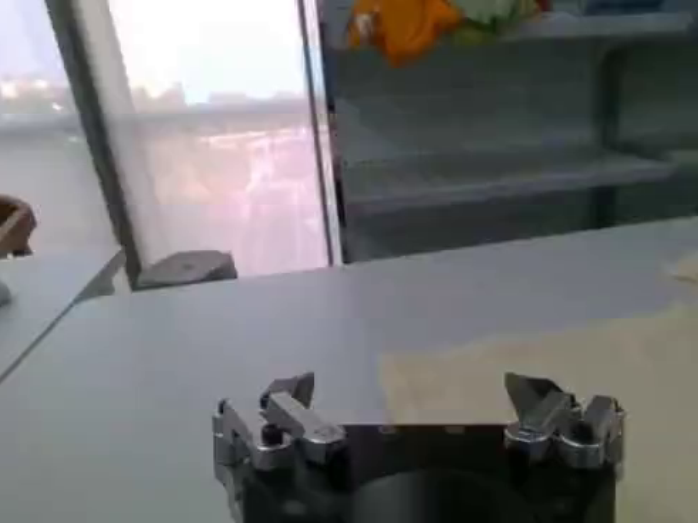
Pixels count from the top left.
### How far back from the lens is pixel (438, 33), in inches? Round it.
about 38 in

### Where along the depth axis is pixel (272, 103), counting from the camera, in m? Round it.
about 1.51 m

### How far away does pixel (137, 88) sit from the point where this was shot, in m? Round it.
about 1.49 m

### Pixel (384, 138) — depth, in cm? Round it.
about 141 cm

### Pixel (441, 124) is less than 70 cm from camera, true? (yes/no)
no

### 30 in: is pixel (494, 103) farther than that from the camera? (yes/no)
yes

